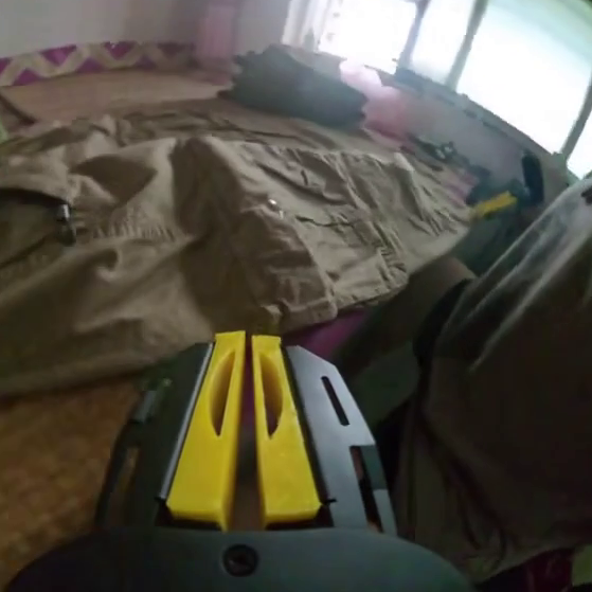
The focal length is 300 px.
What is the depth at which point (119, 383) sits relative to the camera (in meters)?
0.217

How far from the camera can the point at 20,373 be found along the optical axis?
0.181 meters

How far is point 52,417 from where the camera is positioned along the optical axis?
17.3 cm

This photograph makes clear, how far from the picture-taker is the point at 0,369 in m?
0.173

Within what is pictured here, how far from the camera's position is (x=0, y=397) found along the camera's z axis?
0.523ft
